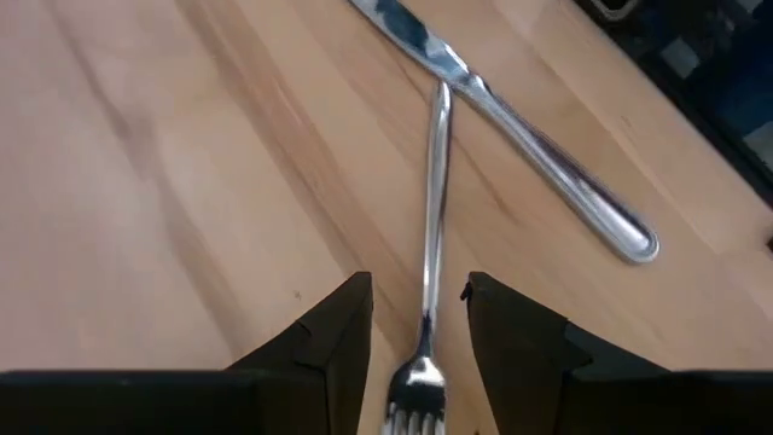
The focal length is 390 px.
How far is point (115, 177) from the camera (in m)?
0.15
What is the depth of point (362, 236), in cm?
15.6
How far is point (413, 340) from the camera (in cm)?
14.5
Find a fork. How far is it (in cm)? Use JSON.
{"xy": [417, 386], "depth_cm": 13.8}
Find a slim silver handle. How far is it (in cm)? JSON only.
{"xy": [612, 221], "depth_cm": 16.9}
